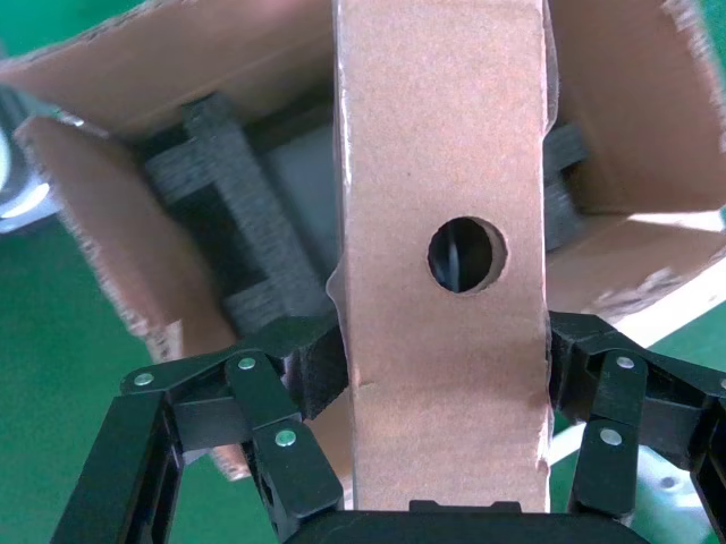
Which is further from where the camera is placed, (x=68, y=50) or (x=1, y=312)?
(x=1, y=312)

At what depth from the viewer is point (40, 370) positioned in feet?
1.860

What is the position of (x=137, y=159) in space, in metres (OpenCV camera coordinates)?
(-0.197, -0.100, 0.457)

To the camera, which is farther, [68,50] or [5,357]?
[5,357]

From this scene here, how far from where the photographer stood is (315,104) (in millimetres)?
546

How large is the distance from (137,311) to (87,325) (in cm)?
30.6

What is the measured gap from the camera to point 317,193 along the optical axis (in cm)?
55.8

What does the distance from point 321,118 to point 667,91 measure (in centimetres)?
33.7

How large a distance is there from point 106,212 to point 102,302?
0.835 ft

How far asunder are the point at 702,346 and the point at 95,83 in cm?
69.1

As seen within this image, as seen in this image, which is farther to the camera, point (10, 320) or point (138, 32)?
point (10, 320)

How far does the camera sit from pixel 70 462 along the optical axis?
584 millimetres

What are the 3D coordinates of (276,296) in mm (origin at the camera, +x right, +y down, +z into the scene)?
(-79, 23, 470)

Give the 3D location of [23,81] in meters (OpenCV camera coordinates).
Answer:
(-0.193, -0.109, 0.302)

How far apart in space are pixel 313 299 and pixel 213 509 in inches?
11.89

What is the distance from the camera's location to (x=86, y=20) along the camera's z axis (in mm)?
519

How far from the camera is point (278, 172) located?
55.1 cm

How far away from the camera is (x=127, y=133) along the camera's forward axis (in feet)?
1.409

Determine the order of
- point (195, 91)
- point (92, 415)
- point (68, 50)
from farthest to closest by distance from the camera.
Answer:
1. point (92, 415)
2. point (195, 91)
3. point (68, 50)

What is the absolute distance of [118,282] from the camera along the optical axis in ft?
0.995

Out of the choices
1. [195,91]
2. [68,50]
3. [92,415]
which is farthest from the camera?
[92,415]

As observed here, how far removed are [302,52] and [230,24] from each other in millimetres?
98

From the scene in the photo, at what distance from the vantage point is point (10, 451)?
1.902 ft
